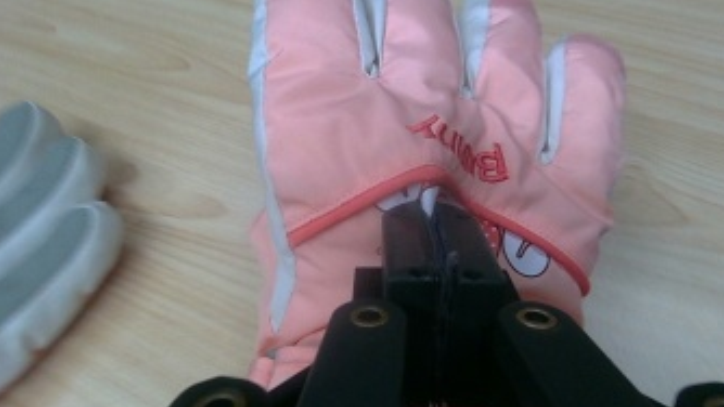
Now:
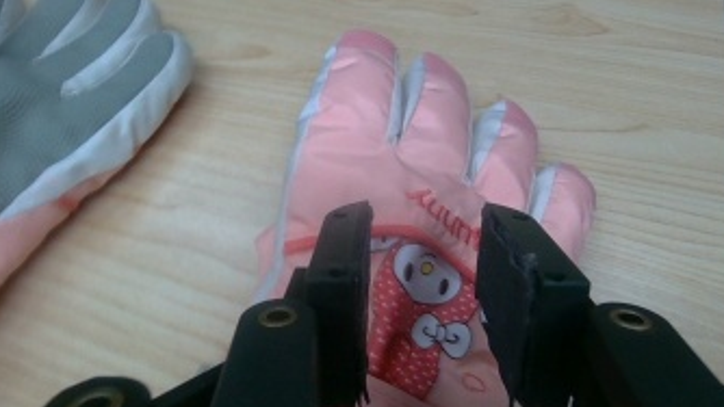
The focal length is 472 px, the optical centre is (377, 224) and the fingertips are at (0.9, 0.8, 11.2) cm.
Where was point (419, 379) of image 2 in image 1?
out of view
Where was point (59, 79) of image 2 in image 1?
out of view
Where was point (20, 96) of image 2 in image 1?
out of view
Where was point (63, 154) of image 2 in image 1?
out of view
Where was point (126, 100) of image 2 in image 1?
[16, 309]
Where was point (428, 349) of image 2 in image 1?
out of view
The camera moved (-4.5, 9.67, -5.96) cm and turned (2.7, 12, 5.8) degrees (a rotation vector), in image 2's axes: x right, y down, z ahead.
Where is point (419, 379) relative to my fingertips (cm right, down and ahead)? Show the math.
Match in image 1: out of view, so can't triangulate
Estimated depth ~ 12.6 cm
Right of the camera = (x - centre x) * depth / focal length = (419 - 377) * 12.6 / 472 = 1.1 cm
Down from the camera = (y - centre y) * depth / focal length = (379 - 224) * 12.6 / 472 = 4.1 cm
Offset = (right, down, depth) - fingertips = (1.1, 4.1, 12.6) - (0.9, 0.8, 11.2) = (0.2, 3.3, 1.4) cm
Between the fingers? no
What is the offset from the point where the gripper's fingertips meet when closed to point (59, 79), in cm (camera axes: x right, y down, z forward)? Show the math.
Match in image 1: out of view, so can't triangulate
Estimated depth ~ 18.6 cm
Right of the camera ~ -12.7 cm
Down from the camera ~ -5.8 cm
Offset = (right, down, depth) - fingertips = (-12.7, -5.8, 18.6) - (0.9, 0.8, 11.2) = (-13.6, -6.6, 7.4) cm
Between the fingers? no
